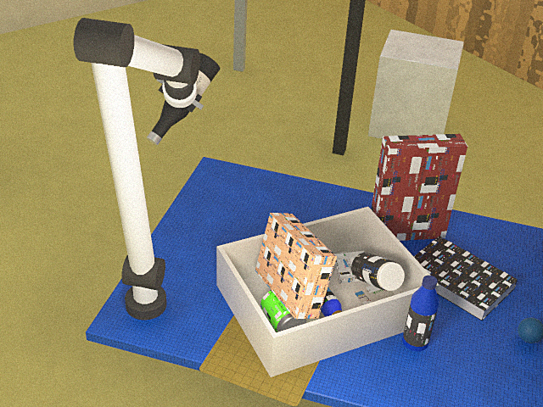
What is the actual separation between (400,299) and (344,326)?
137mm

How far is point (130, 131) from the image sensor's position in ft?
4.430

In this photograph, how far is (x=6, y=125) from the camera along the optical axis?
11.472 ft

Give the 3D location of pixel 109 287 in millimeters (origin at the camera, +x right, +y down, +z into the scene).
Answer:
(-572, 296, 2696)

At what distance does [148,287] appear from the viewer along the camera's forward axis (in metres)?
1.646

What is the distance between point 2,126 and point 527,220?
2.341 m

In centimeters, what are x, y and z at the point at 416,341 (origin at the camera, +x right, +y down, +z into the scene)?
(31.3, 29.8, 164.8)

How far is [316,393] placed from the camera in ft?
5.129

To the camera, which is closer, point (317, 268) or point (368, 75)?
point (317, 268)

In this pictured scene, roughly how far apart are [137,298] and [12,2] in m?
3.029

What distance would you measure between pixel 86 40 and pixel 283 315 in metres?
0.738

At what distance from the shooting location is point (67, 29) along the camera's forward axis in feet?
14.166

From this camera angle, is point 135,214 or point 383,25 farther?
point 383,25

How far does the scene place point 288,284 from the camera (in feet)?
5.282

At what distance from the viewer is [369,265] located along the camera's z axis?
1.715m

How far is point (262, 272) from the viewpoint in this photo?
1.714m

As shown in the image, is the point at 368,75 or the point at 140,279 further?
the point at 368,75
